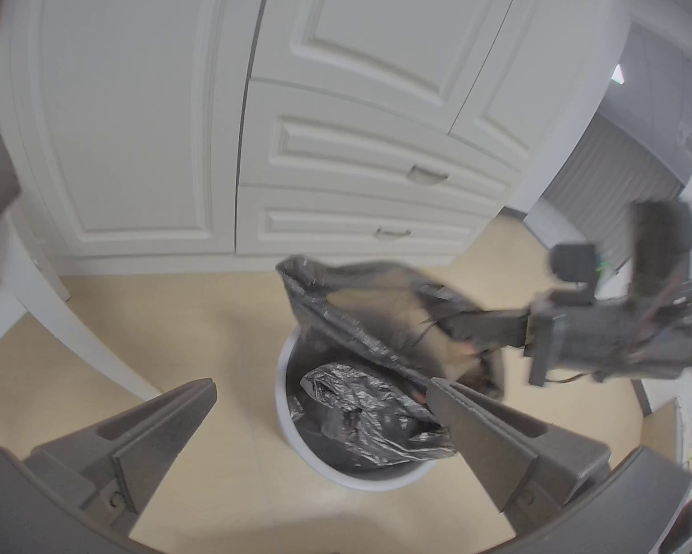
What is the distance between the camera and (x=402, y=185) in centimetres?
50.4

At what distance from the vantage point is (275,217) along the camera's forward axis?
0.47 m

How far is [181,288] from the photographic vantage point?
480mm

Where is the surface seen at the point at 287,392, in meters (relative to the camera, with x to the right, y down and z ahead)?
(-0.059, 0.121, 0.224)

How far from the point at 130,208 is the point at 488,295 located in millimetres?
1177

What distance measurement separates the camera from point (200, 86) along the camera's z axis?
0.741 feet

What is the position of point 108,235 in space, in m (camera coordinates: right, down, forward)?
(-0.484, -0.082, 0.330)

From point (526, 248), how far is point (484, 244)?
64.3cm

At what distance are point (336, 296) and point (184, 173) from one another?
0.34 m

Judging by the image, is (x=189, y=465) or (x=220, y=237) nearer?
(x=189, y=465)

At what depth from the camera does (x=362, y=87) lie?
0.31m

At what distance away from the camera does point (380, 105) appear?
34.2 cm

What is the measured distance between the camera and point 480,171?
54.2cm

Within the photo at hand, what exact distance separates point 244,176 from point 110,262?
15.68 inches

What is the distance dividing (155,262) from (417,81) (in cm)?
66.3

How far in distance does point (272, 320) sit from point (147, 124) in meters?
0.46

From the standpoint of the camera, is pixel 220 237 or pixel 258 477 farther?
pixel 220 237

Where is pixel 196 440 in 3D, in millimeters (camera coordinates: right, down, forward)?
(-257, 296, 313)

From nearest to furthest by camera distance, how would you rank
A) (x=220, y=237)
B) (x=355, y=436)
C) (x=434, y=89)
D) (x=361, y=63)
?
(x=355, y=436) → (x=361, y=63) → (x=434, y=89) → (x=220, y=237)

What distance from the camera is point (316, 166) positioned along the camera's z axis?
0.40m

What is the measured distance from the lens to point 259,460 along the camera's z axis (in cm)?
33.2

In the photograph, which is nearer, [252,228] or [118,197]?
[118,197]

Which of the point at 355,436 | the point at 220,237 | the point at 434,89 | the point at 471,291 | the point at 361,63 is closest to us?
the point at 355,436
